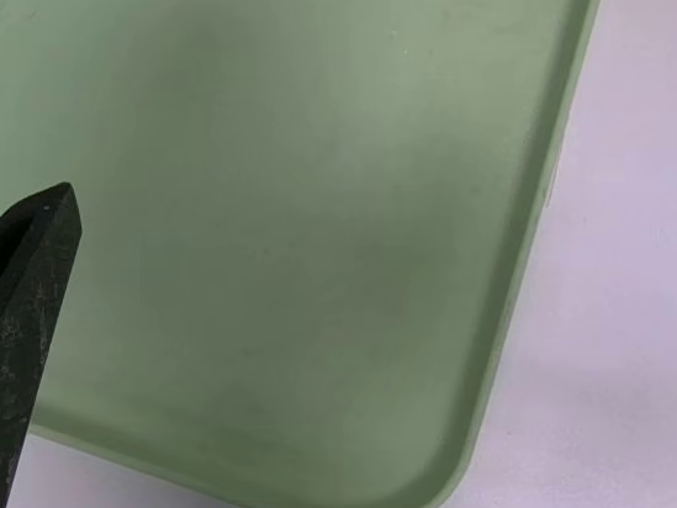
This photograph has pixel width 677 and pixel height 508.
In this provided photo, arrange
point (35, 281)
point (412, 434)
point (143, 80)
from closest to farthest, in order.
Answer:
1. point (35, 281)
2. point (412, 434)
3. point (143, 80)

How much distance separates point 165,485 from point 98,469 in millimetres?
21

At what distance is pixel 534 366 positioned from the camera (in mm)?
242

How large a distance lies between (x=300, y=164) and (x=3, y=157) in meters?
0.097

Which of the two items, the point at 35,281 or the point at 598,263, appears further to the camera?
the point at 598,263

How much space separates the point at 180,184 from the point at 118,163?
0.021 meters

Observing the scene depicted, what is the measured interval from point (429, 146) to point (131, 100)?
0.097m

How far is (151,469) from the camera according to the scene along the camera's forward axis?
23.4 centimetres

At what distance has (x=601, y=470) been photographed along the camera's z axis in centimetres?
23.6

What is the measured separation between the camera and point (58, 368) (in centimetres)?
24.4

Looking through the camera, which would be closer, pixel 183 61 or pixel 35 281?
pixel 35 281

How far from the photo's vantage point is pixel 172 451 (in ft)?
0.785

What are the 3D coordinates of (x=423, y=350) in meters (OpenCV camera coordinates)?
(0.025, 0.029, 0.242)

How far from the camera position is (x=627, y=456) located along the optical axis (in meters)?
0.237

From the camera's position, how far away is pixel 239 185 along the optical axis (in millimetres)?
251

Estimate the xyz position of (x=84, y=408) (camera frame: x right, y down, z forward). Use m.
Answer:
(-0.078, 0.047, 0.242)

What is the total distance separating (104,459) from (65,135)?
10.3 cm

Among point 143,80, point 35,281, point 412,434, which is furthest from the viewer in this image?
point 143,80

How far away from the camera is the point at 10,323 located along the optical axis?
0.300 feet

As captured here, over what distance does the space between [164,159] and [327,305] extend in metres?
0.070

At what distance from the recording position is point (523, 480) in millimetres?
236

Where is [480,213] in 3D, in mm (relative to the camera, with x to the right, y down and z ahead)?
(43, -12, 247)
